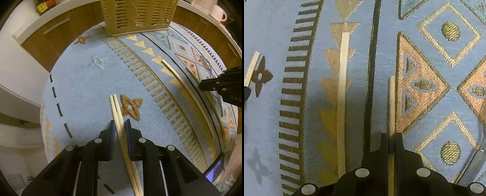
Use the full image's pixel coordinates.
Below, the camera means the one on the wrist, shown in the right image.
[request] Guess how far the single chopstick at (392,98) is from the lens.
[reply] approximately 13.2 centimeters
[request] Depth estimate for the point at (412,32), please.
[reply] approximately 13.4 centimeters
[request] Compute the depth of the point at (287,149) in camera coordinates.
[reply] approximately 15.0 centimeters
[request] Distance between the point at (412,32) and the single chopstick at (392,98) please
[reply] approximately 5.9 centimeters
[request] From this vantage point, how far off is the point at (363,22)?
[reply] approximately 14.6 centimeters
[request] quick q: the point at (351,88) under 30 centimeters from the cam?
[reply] yep
